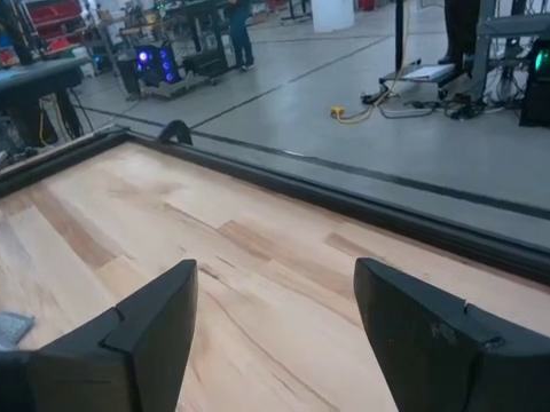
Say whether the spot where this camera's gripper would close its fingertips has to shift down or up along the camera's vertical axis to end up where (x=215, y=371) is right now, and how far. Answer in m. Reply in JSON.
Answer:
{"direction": "down", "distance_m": 0.102}

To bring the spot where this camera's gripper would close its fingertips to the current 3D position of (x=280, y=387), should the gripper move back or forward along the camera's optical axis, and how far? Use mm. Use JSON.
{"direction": "forward", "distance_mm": 141}

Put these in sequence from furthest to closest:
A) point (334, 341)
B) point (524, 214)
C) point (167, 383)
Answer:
point (524, 214) → point (334, 341) → point (167, 383)

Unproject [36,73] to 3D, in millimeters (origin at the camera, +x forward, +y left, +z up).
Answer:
(949, 649, 360)

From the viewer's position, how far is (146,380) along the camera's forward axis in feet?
0.212

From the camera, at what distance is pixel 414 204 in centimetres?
187.6

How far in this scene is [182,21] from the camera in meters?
4.736

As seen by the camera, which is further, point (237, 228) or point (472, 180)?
point (472, 180)

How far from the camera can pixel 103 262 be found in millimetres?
404

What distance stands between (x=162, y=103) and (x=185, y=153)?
166.88 inches

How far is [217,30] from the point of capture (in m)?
4.825

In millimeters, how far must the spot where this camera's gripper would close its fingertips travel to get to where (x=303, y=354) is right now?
184

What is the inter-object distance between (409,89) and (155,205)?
315.6cm

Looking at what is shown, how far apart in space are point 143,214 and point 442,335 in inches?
18.17

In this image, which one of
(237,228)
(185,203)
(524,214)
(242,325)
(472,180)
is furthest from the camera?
(472,180)

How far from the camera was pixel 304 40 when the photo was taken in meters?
5.545

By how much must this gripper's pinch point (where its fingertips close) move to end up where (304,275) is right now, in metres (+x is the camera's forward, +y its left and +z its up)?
(0.230, -0.025, -0.044)

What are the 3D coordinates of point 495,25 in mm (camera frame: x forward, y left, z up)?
(2393, -1341, 1105)

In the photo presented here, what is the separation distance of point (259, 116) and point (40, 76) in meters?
2.589

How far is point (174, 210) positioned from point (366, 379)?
320 mm

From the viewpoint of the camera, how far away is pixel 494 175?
1.980m

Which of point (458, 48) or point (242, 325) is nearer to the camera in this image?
point (242, 325)

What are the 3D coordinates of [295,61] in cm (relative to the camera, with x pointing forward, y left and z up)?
(491.4, -25.0, 189.9)

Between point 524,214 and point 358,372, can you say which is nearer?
point 358,372

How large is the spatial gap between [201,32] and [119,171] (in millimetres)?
4855

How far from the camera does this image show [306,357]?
0.268 meters

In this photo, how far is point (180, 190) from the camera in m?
0.523
